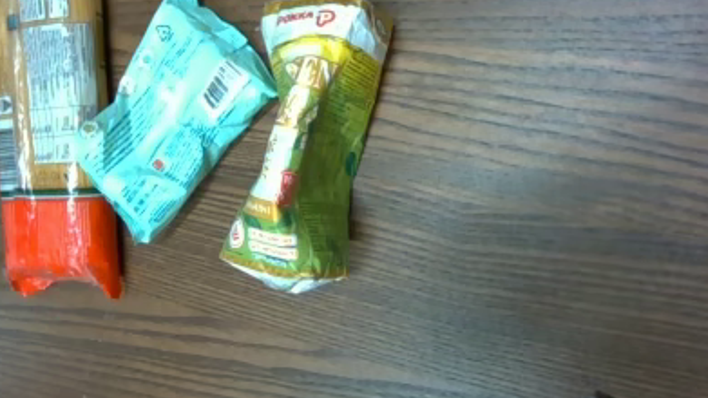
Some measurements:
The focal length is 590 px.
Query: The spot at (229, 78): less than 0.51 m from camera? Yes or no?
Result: Yes
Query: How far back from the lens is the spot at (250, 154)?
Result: Approximately 32.3 cm.
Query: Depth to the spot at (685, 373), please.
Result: Estimated at 26.6 cm.
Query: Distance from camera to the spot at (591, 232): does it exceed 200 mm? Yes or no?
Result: Yes
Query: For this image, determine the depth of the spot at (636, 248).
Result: That's 26.8 cm.
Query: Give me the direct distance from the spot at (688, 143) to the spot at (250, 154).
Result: ~20.6 cm
